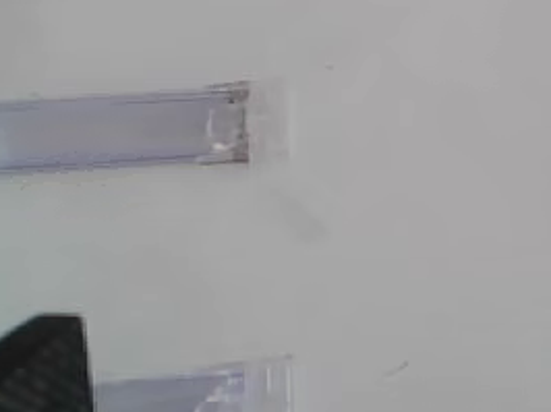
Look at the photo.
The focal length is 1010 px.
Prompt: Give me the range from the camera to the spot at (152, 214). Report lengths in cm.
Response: 39.0

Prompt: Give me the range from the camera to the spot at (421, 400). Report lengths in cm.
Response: 33.6

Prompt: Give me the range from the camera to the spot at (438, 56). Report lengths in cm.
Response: 42.3

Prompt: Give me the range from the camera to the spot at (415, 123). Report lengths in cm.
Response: 40.4

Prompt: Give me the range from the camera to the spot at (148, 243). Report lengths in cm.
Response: 38.3

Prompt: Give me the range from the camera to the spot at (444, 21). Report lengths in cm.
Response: 43.5

